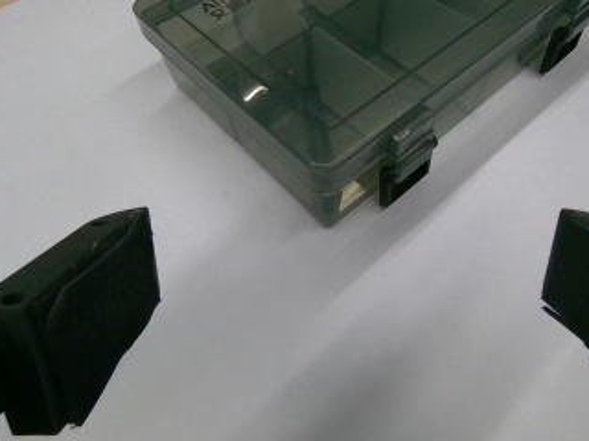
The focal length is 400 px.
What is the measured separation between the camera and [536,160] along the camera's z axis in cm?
17.5

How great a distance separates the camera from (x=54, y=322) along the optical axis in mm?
63

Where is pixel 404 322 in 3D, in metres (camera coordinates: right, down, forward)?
(0.041, 0.038, 0.148)

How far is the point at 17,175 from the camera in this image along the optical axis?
0.676 feet

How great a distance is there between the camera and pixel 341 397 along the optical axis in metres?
0.138

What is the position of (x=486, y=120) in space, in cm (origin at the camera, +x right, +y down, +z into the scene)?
(9.5, -4.9, 19.0)

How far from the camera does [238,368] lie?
147 millimetres

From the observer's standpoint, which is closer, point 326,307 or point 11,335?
point 11,335

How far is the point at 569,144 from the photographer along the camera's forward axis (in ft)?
0.583

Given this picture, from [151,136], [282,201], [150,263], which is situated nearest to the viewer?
[150,263]

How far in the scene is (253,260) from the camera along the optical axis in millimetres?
168

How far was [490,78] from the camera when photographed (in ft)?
0.577

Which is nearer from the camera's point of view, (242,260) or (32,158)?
(242,260)

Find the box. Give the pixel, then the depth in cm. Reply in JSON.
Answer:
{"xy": [346, 83], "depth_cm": 15.2}

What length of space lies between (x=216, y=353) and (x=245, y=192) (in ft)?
0.237

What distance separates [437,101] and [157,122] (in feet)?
0.465

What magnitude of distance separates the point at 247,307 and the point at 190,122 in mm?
107

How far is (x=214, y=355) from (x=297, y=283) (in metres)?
0.041
